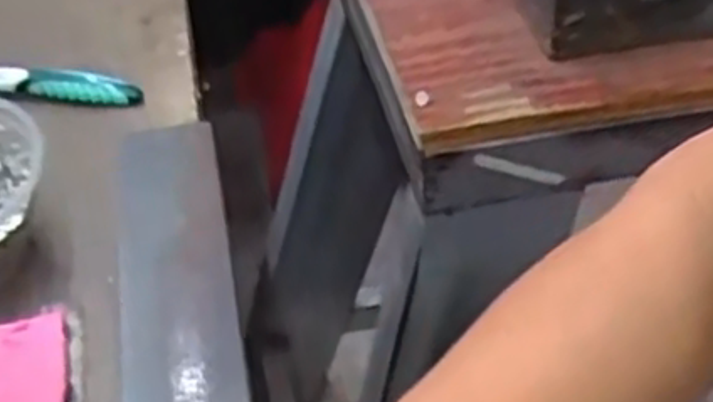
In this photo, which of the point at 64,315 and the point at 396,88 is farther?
the point at 396,88

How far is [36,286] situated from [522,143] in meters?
0.286

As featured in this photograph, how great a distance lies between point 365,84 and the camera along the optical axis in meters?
0.911

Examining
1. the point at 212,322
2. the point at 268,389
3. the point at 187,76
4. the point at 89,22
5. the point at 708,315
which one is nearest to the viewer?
the point at 708,315

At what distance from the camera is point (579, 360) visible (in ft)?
1.138

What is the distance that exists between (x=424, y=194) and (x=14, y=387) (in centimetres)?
28.1

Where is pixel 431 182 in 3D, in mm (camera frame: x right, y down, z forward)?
(44, -11, 617)

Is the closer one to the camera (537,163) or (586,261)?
(586,261)

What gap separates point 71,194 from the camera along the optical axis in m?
0.514

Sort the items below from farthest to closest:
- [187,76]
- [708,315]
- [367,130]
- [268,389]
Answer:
[268,389], [367,130], [187,76], [708,315]

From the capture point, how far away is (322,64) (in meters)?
0.909

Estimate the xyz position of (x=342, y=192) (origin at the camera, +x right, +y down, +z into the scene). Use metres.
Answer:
(-0.013, -0.008, 0.999)

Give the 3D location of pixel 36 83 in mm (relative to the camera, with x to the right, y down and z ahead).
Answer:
(-173, -64, 568)

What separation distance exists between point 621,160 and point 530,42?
9.1 centimetres

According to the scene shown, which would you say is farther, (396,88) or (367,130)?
(367,130)

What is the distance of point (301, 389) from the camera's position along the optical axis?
4.116 feet

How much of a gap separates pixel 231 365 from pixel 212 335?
0.017 meters

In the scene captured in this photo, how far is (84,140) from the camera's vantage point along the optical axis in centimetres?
54.8

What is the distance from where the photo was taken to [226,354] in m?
0.426

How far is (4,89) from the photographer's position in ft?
1.872

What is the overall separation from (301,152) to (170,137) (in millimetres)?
442

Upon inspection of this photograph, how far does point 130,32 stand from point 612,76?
0.287 metres

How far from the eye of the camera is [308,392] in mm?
1259
